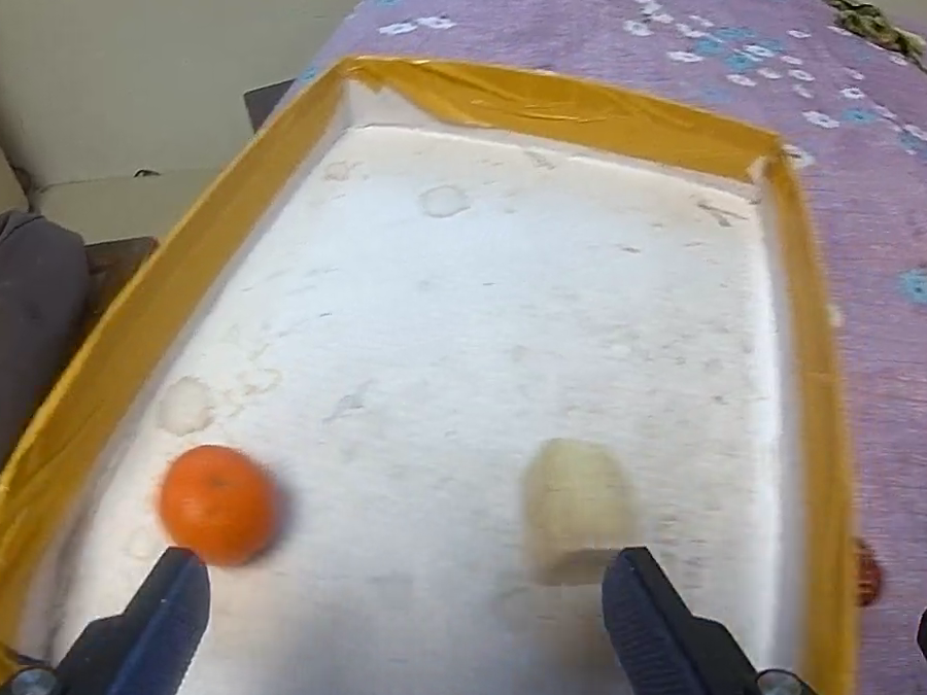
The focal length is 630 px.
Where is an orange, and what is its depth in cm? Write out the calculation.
Position in the image: (215, 501)
Edges: (167, 471), (272, 537)
Apparent size = sqrt((272 - 167)^2 + (537 - 471)^2) = 124 px
Real size ≈ 3.5 cm
Distance = focal length * real size / apparent size = 630 * 3.5 / 124 = 17.8 cm
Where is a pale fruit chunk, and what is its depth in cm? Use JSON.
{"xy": [576, 492], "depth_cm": 15.9}
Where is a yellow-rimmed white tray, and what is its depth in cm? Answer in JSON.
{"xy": [444, 269], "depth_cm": 25.0}
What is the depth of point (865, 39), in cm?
42.8
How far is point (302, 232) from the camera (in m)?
0.267
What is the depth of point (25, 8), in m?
1.228
